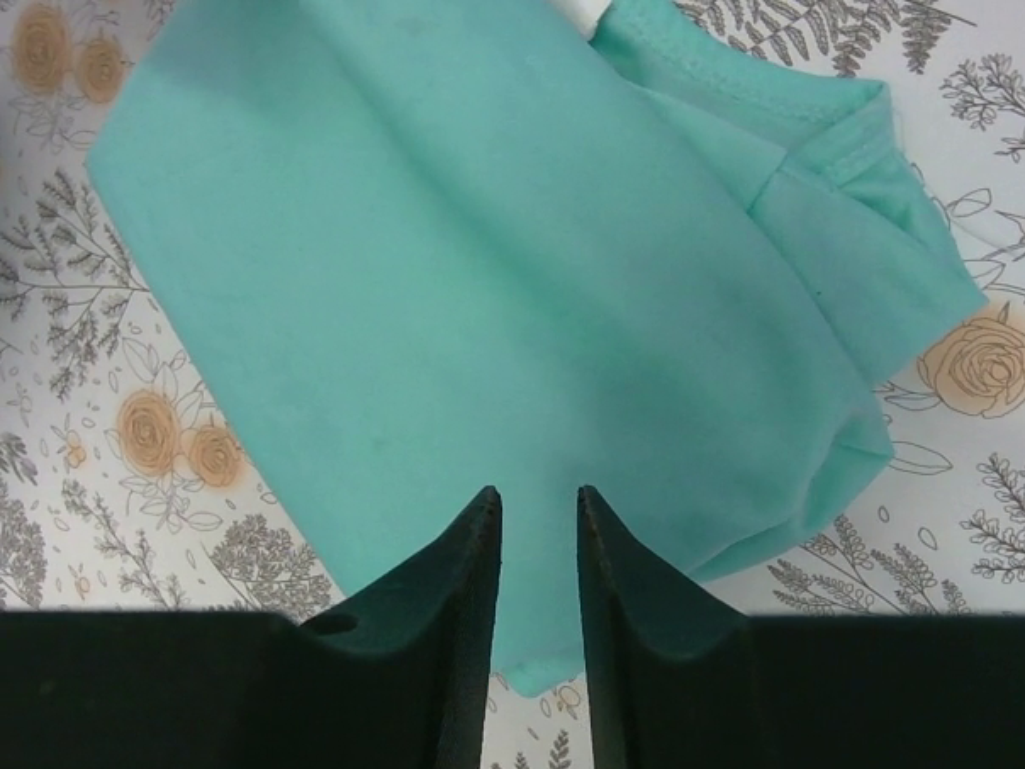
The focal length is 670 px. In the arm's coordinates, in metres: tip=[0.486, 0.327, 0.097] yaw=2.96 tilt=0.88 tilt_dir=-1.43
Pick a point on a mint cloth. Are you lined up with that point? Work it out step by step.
Mint cloth: pixel (459, 246)
Going straight down, the gripper lands at: (592, 476)
Error right in the picture ≈ -0.043 m
Error up in the picture ≈ 0.066 m
Picture right, in the arm's axes = (cos(yaw), sin(yaw)) = (cos(2.96), sin(2.96)) = (-0.984, 0.181)
Picture up, in the arm's axes = (-sin(yaw), cos(yaw)) = (-0.181, -0.984)
Move = error right · picture right + error up · picture up = -0.043 · (-0.984, 0.181) + 0.066 · (-0.181, -0.984) = (0.030, -0.073) m
New position = tip + move = (0.486, 0.327) + (0.030, -0.073) = (0.516, 0.254) m
Distance to move = √(0.030² + (-0.073)²) = 0.079 m
Lined up (within 0.02 m)? 0.079 ≥ 0.02, so no
